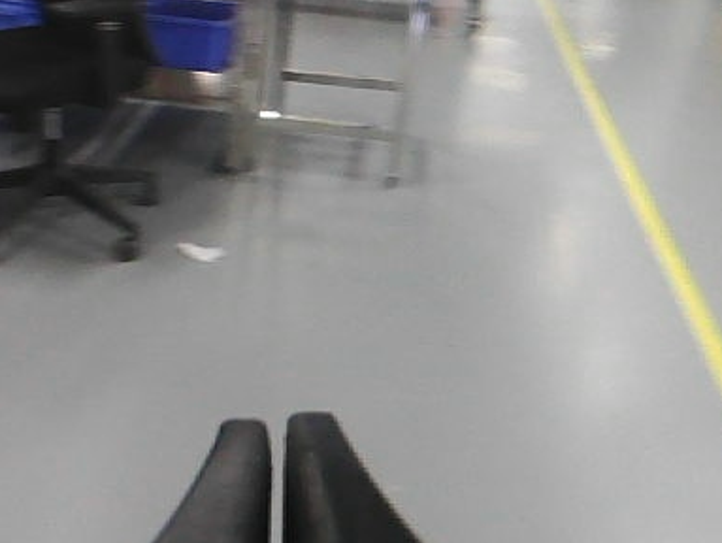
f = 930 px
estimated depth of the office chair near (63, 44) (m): 2.255
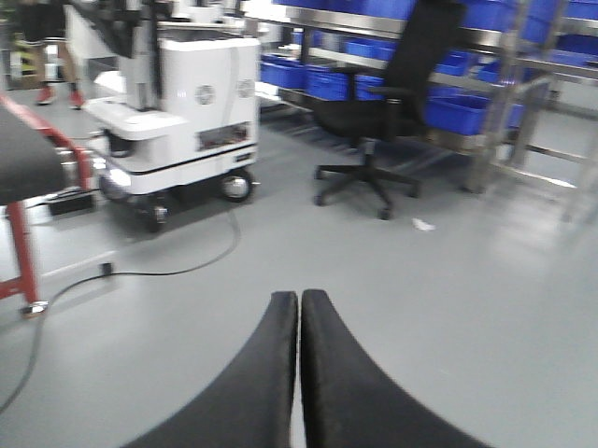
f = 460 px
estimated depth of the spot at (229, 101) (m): 2.109
